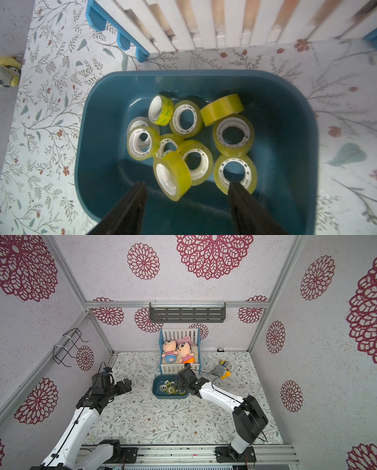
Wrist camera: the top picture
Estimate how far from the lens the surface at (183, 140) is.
183 mm
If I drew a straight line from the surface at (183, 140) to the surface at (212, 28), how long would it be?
136 mm
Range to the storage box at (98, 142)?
186 mm
